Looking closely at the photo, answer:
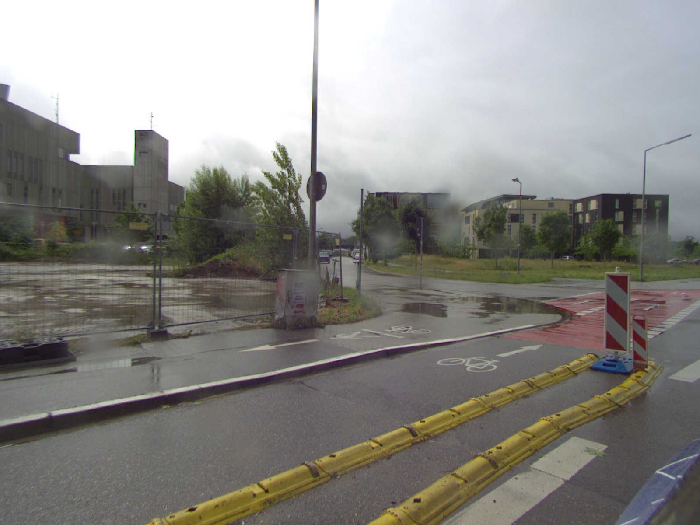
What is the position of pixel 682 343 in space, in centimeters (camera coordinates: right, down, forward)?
(583, 136, 808)

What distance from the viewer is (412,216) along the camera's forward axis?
3542 cm

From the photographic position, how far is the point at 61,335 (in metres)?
6.13

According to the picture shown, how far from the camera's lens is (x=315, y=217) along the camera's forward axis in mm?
8696

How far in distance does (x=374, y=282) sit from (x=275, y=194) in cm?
695

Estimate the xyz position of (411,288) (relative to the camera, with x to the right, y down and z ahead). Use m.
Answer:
(2.68, 1.10, 19.28)

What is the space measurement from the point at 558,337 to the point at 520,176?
28.7 meters

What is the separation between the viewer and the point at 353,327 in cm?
851

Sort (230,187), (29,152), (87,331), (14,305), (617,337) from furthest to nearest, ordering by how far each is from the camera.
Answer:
1. (29,152)
2. (230,187)
3. (14,305)
4. (87,331)
5. (617,337)

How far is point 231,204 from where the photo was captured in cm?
3769

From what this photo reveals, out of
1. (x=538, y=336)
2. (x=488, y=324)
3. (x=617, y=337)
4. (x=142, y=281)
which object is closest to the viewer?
(x=617, y=337)

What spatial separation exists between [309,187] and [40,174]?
84665 mm

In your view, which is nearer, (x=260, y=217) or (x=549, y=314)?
(x=549, y=314)

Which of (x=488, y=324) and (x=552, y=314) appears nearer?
(x=488, y=324)

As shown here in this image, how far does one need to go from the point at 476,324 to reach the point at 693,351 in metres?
3.66

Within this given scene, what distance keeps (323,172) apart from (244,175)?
31.9 m

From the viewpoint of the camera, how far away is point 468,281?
25659 millimetres

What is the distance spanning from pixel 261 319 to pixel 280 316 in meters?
1.13

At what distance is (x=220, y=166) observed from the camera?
121ft

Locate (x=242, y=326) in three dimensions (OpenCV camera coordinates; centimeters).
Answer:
(-208, 119, 823)

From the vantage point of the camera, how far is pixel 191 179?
38179mm

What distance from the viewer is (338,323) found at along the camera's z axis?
8.95m

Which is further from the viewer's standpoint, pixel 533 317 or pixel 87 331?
pixel 533 317
